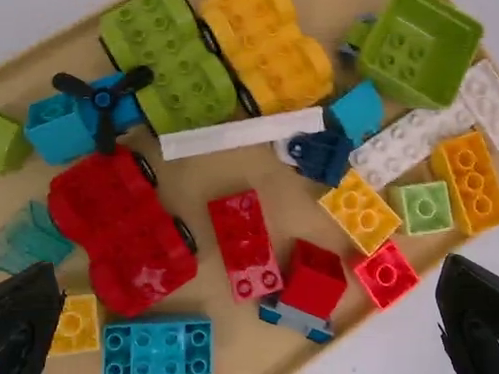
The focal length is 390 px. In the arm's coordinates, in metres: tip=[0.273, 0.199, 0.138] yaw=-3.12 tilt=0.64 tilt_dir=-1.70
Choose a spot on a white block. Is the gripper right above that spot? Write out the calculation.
White block: at (252, 131)
Spot straight below the gripper: (222, 235)
Error right in the image ≈ 0.016 m
Error up in the image ≈ 0.061 m
Image right, in the arm's axes = (cos(yaw), sin(yaw)) = (cos(-3.12), sin(-3.12)) = (-1.000, -0.022)
Image up, in the arm's axes = (-sin(yaw), cos(yaw)) = (0.022, -1.000)
Move = error right × image right + error up × image up = 0.016 × (-1.000, -0.022) + 0.061 × (0.022, -1.000) = (-0.015, -0.061) m
Goal = tip + move = (0.273, 0.199) + (-0.015, -0.061) = (0.258, 0.138) m
Length of the move = √((-0.015)² + (-0.061)²) = 0.063 m
Lined up (within 0.02 m)? 0.063 ≥ 0.02, so no
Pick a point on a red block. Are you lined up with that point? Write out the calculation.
Red block: at (252, 269)
Spot straight below the gripper: (222, 235)
Error right in the image ≈ 0.018 m
Error up in the image ≈ -0.020 m
Image right, in the arm's axes = (cos(yaw), sin(yaw)) = (cos(-3.12), sin(-3.12)) = (-1.000, -0.022)
Image up, in the arm's axes = (-sin(yaw), cos(yaw)) = (0.022, -1.000)
Move = error right × image right + error up × image up = 0.018 × (-1.000, -0.022) + (-0.020) × (0.022, -1.000) = (-0.018, 0.020) m
Goal = tip + move = (0.273, 0.199) + (-0.018, 0.020) = (0.255, 0.219) m
Length of the move = √((-0.018)² + 0.020²) = 0.027 m
Lined up (within 0.02 m)? 0.027 ≥ 0.02, so no
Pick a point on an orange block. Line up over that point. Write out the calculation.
Orange block: at (461, 159)
Spot straight below the gripper: (222, 235)
Error right in the image ≈ 0.163 m
Error up in the image ≈ 0.047 m
Image right, in the arm's axes = (cos(yaw), sin(yaw)) = (cos(-3.12), sin(-3.12)) = (-1.000, -0.022)
Image up, in the arm's axes = (-sin(yaw), cos(yaw)) = (0.022, -1.000)
Move = error right × image right + error up × image up = 0.163 × (-1.000, -0.022) + 0.047 × (0.022, -1.000) = (-0.162, -0.051) m
Goal = tip + move = (0.273, 0.199) + (-0.162, -0.051) = (0.111, 0.148) m
Length of the move = √((-0.162)² + (-0.051)²) = 0.170 m
Lined up to begin with (within 0.02 m)? 0.170 ≥ 0.02, so no
